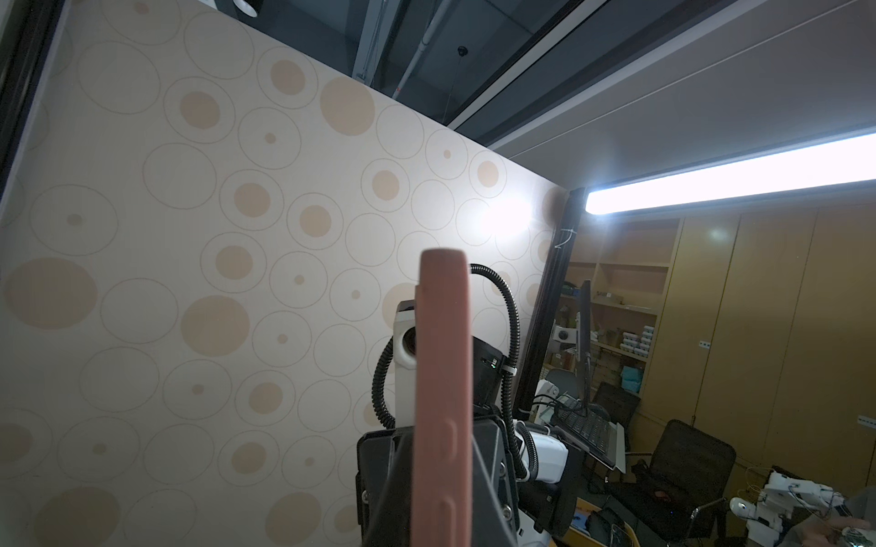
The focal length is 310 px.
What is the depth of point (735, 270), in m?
2.708
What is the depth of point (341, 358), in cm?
64.0
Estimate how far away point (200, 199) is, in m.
0.537
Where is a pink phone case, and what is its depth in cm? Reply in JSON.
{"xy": [442, 426], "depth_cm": 6.5}
